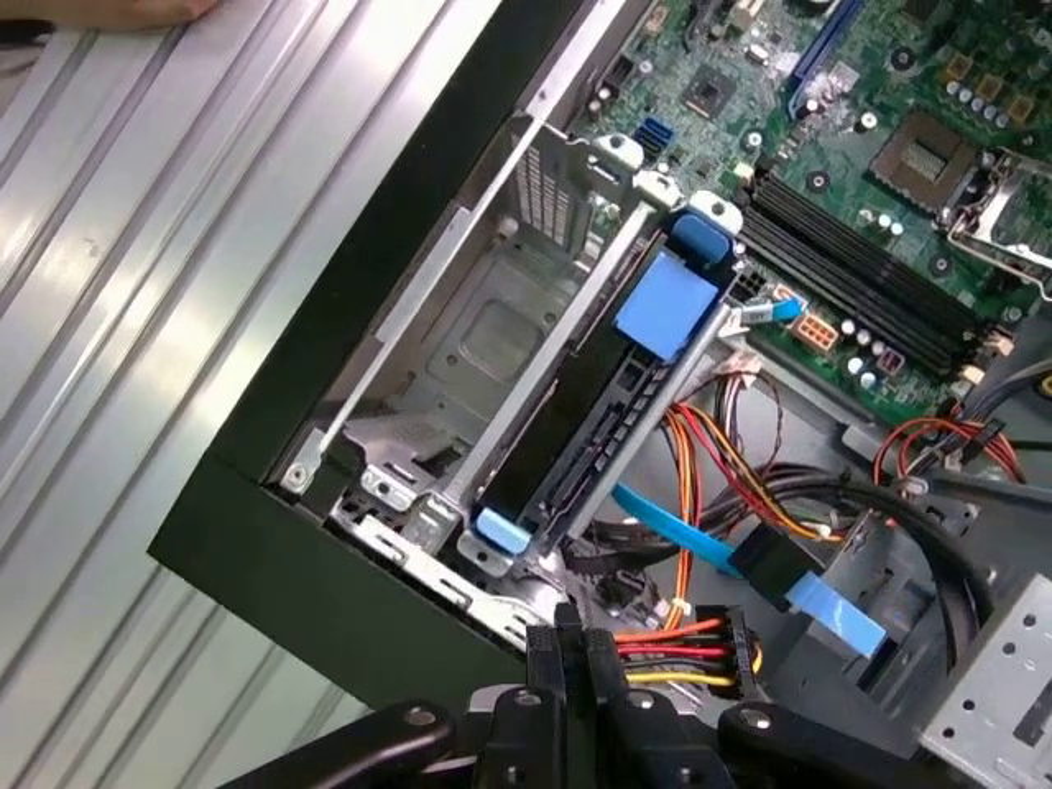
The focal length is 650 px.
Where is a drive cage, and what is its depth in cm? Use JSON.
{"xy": [479, 331], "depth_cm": 34.8}
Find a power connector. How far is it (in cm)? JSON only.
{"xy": [738, 653], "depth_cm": 16.8}
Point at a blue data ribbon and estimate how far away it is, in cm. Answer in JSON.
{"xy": [701, 541], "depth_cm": 23.1}
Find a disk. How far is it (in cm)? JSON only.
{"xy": [599, 405], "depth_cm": 19.7}
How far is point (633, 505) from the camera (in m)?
0.24
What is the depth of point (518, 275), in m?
0.35
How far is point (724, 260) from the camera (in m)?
0.19
